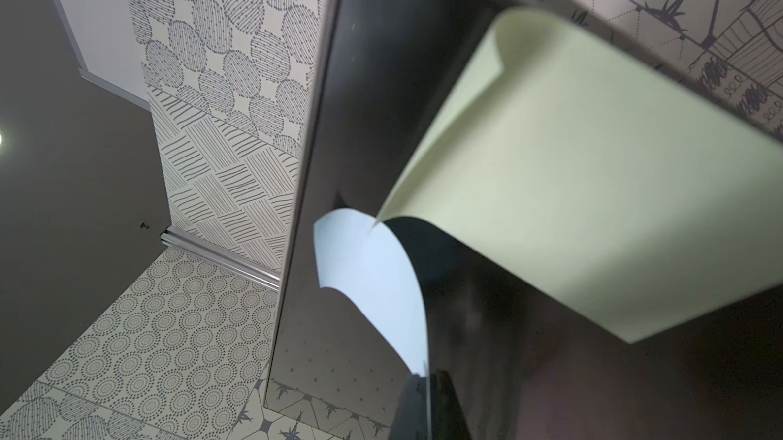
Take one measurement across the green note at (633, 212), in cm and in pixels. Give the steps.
Physical size ≈ 6.7 cm
Edges: (444, 103), (767, 289)
Size in pixels = sqrt((767 - 444)^2 + (289 - 103)^2) = 373 px
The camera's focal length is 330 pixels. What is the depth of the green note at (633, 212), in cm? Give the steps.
Depth = focal length * physical size / size in pixels = 330 * 6.7 / 373 = 5.9 cm
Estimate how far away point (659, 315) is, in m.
0.076
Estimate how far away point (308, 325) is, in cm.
16.7
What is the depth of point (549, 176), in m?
0.062
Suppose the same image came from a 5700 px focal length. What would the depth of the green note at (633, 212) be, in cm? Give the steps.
Depth = focal length * physical size / size in pixels = 5700 * 6.7 / 373 = 102.4 cm
